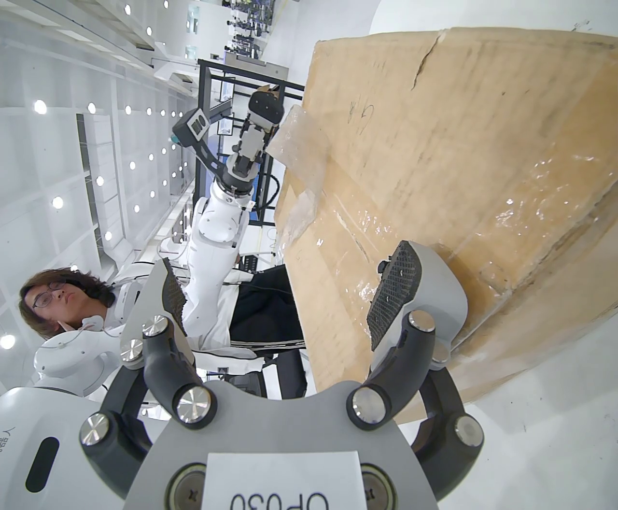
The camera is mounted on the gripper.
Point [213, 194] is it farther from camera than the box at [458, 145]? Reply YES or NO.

YES.

